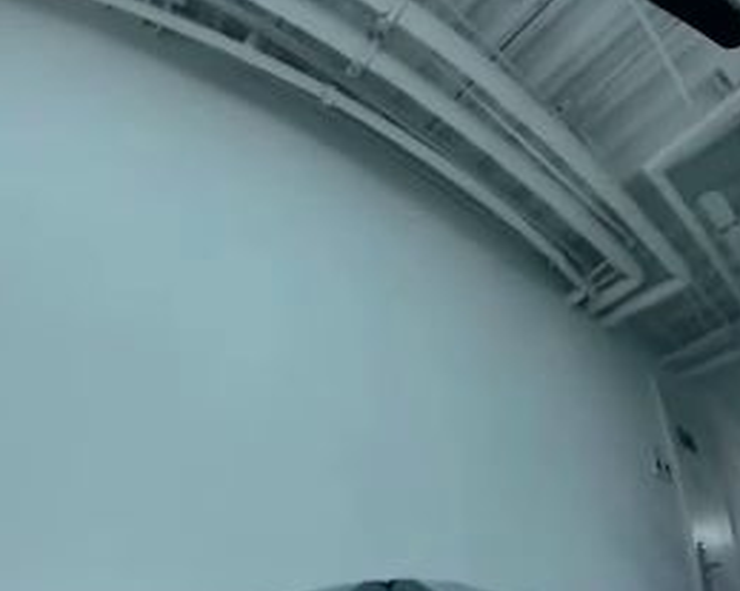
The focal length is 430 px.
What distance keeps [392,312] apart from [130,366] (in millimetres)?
686

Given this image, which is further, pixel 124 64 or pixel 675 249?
pixel 675 249

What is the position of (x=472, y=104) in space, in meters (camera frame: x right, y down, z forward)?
(0.351, -0.671, 1.448)

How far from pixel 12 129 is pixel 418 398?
1.16 meters

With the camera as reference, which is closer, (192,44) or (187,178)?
(187,178)

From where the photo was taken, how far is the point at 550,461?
4.017 ft

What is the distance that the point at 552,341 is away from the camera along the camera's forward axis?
164.5 cm

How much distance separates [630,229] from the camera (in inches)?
66.41

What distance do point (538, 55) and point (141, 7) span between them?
4.367ft

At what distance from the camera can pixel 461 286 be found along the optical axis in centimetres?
145.2

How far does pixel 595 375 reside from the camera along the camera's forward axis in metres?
1.73

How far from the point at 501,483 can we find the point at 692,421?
2.16 meters

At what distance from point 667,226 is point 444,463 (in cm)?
157.5

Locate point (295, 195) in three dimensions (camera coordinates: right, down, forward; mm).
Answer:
(-208, -285, 1214)

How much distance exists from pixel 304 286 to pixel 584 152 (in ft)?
3.60

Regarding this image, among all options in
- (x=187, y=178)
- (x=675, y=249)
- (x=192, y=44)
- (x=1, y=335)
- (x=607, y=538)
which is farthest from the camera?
(x=675, y=249)

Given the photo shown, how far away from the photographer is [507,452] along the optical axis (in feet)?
3.71

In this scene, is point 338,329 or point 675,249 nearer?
point 338,329

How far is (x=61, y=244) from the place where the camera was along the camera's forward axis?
2.440ft

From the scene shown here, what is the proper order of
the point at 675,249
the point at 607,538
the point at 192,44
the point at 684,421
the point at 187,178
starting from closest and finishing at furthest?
the point at 187,178 → the point at 607,538 → the point at 192,44 → the point at 675,249 → the point at 684,421

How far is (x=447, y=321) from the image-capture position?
4.271 feet

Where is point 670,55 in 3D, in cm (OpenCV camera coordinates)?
(110.9, -94.0, 136.5)

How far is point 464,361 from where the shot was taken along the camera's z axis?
1242 millimetres
